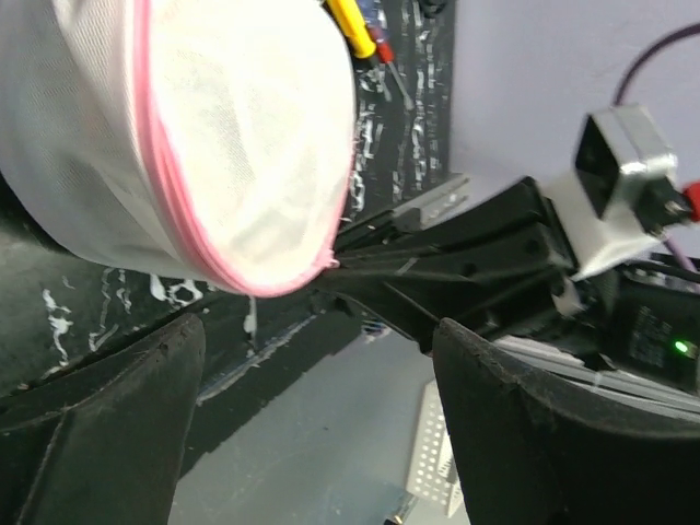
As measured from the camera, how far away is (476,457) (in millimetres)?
108

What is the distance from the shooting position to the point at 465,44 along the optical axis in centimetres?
68.3

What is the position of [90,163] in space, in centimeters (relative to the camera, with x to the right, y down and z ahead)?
(-8.8, -3.4, 15.5)

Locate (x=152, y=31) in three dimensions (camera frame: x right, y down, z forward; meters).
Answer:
(-0.057, -0.066, 0.132)

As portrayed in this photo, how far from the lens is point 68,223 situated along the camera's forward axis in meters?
0.191

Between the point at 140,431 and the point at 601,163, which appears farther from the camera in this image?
the point at 601,163

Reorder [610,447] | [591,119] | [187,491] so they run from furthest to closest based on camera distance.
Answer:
[187,491] → [591,119] → [610,447]

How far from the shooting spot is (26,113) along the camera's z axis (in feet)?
0.517

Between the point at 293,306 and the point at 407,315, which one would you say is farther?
the point at 293,306

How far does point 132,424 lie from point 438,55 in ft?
2.051

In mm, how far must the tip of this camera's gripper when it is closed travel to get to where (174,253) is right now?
58

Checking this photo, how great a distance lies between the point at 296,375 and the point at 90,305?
23.5cm

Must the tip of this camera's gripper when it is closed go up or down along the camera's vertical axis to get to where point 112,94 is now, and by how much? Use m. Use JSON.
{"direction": "up", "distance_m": 0.067}

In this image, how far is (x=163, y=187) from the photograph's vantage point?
14.3 centimetres

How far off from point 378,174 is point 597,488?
486 mm

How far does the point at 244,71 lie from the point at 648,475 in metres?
0.166

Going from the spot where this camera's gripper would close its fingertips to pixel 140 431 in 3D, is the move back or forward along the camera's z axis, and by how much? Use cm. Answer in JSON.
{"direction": "back", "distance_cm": 5.5}

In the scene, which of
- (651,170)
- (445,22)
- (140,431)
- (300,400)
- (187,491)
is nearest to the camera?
(140,431)

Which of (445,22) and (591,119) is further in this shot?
(445,22)

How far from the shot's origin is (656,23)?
58.1 centimetres

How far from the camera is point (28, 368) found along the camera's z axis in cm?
23.3

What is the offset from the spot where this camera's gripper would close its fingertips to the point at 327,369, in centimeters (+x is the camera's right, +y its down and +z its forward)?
(-1.4, 9.5, 35.6)

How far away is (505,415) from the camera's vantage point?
9.1cm

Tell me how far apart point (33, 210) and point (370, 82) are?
36.0 centimetres

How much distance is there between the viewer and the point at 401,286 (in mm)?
259

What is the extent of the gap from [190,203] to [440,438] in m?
0.754

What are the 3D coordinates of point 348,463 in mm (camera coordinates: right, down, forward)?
(-3, 254, 594)
